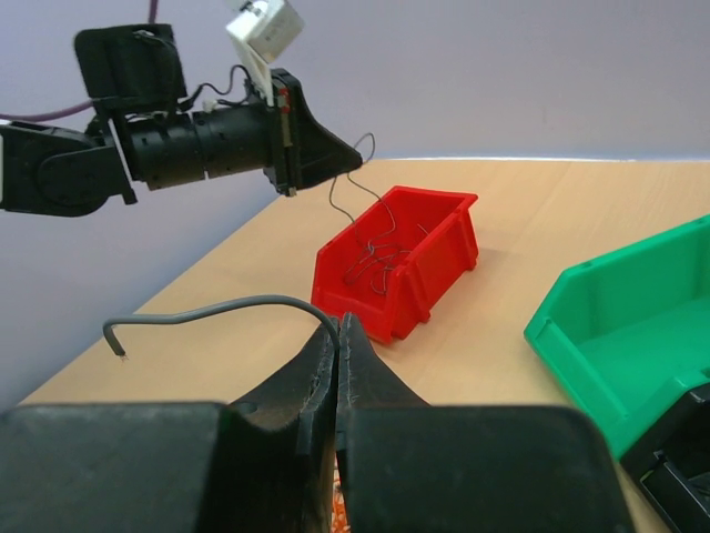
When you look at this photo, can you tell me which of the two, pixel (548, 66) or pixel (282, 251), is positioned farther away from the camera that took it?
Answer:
pixel (282, 251)
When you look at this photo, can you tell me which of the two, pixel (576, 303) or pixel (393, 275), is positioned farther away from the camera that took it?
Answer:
pixel (393, 275)
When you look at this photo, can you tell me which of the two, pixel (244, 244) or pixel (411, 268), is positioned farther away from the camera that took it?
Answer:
pixel (244, 244)
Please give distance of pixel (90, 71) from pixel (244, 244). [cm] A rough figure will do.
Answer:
around 46cm
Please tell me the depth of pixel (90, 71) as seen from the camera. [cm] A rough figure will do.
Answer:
around 30cm
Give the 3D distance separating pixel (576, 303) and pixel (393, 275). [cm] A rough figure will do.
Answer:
around 15cm
